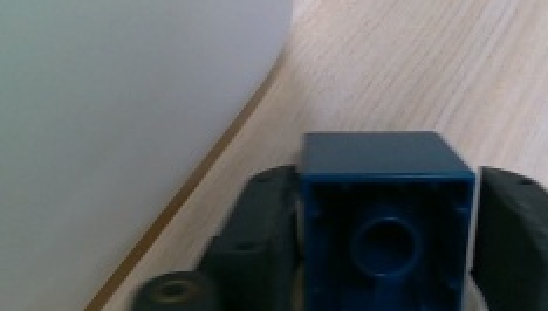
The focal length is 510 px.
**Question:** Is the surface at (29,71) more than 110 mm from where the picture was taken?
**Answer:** no

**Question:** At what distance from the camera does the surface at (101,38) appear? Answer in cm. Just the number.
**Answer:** 6.8

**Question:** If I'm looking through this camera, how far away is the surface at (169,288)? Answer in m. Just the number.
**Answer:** 0.067

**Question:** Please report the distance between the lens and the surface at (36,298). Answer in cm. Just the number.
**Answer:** 8.2

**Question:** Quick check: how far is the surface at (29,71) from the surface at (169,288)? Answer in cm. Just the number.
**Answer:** 3.0

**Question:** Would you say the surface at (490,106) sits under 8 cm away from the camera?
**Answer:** no

